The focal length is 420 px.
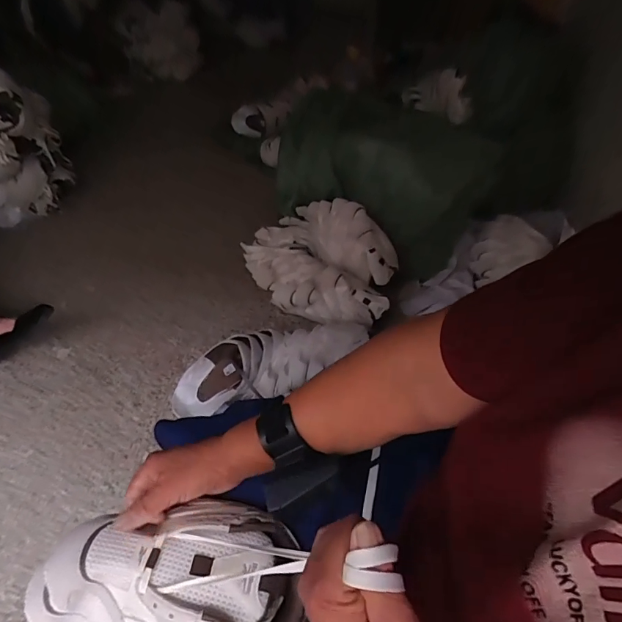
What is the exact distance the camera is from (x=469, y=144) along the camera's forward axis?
3.531ft

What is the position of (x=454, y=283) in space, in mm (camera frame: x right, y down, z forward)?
(388, -74, 1134)

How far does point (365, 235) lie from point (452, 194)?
0.308 meters

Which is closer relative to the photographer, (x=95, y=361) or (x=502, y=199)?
(x=95, y=361)

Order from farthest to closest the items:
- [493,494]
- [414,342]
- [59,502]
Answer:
[59,502] → [414,342] → [493,494]

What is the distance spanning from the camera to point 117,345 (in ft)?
3.669

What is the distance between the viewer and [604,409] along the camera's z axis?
20.7 centimetres

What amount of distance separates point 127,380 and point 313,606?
3.048 feet

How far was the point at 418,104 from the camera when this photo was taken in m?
1.260

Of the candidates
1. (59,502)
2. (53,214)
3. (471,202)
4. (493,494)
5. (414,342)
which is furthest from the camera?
(53,214)

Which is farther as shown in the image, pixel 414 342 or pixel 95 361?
pixel 95 361

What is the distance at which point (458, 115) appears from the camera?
1153mm

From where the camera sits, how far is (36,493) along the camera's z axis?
33.19 inches

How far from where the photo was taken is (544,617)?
208 mm

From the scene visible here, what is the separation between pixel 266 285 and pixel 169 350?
0.307m

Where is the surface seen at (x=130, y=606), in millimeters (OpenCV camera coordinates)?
(-153, 249, 353)

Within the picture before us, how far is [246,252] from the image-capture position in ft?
3.835

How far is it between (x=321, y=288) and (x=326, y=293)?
1.7 centimetres

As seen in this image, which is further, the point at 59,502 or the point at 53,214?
the point at 53,214

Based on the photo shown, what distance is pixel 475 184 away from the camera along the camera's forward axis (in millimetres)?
1138

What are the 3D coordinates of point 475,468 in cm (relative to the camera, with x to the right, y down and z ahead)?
(11.2, 10.7, 28.6)

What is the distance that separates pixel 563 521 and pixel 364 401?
0.159 m

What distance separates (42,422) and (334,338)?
0.693 m
